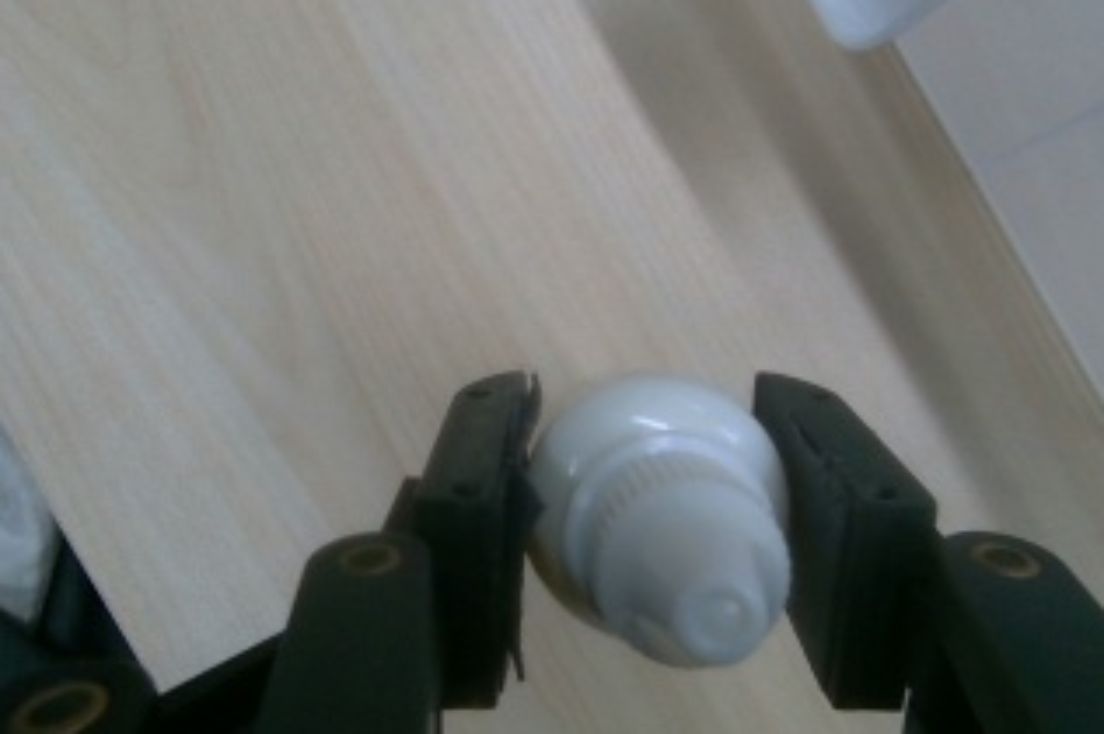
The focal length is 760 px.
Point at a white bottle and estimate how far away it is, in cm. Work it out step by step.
Location: (655, 470)
Endpoints: (539, 520), (784, 520)
Size in pixels = 784 - 539 = 245 px
Actual size: about 2.7 cm
Depth = focal length * actual size / size in pixels = 760 * 2.7 / 245 = 8.4 cm
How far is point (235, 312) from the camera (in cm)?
16.6
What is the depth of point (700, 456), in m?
0.08
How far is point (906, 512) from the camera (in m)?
0.07
